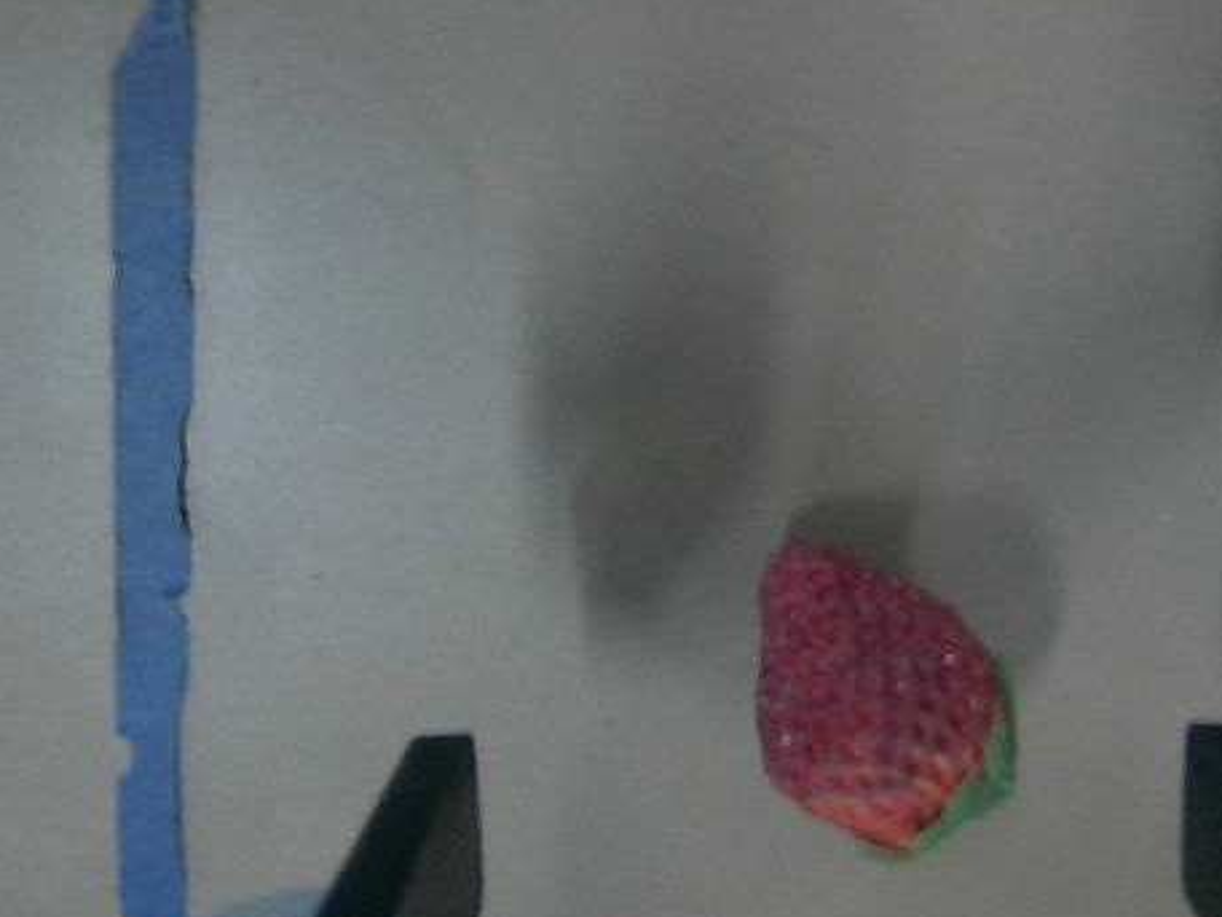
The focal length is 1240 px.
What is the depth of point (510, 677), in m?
0.173
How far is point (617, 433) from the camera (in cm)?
16.2
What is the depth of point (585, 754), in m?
0.177
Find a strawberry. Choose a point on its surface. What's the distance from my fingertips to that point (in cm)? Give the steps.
Where the fingertips would meet: at (824, 766), depth: about 16.0 cm
Strawberry: at (883, 703), depth: about 14.5 cm
Forward = object depth - fingertip depth = 14.5 - 16.0 = -1.5 cm
Right of the fingertips: about 0.6 cm
Down from the fingertips: about -1.3 cm
Distance = sqrt(forward^2 + right^2 + down^2) = sqrt((-1.5)^2 + 0.6^2 + (-1.3)^2) = 2.1 cm
